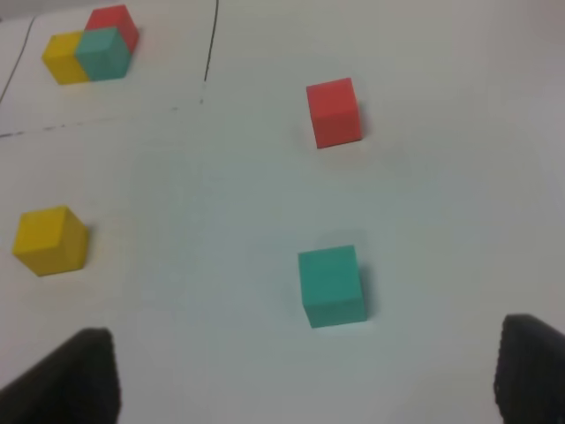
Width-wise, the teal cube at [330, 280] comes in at 1.5 in.
